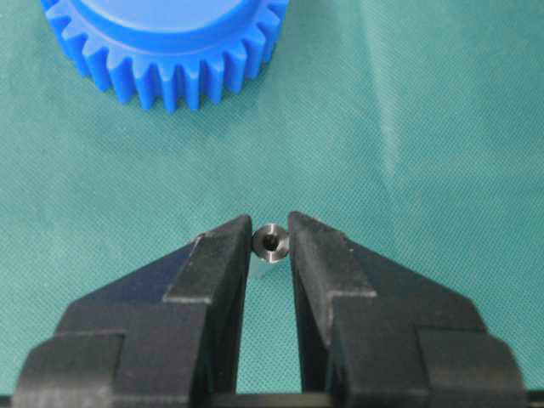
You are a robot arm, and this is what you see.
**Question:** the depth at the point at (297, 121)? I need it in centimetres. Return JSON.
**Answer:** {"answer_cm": 21.1}

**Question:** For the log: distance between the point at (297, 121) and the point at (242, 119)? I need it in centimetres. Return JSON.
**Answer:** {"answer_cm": 2.1}

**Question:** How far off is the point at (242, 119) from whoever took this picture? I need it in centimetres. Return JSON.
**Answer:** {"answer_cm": 21.0}

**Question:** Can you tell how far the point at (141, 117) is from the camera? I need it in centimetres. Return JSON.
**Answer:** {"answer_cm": 20.3}

